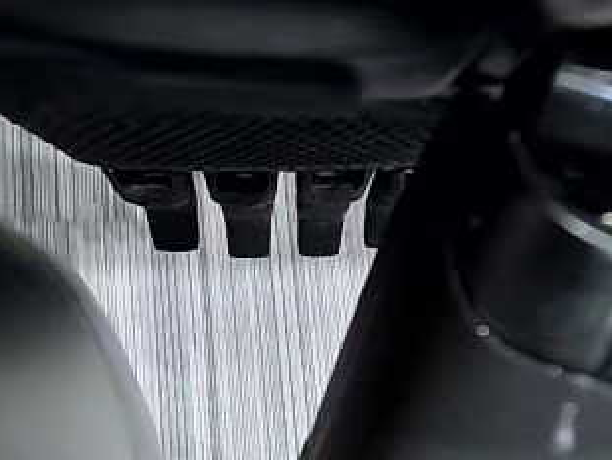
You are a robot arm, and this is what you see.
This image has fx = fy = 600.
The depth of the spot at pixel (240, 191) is 12.2 cm.
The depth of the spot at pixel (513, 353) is 5.0 cm.
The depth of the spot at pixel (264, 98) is 6.6 cm.
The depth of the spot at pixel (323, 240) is 14.9 cm.
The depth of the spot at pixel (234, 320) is 65.3 cm.
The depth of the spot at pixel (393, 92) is 6.3 cm.
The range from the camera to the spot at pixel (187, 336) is 63.1 cm.
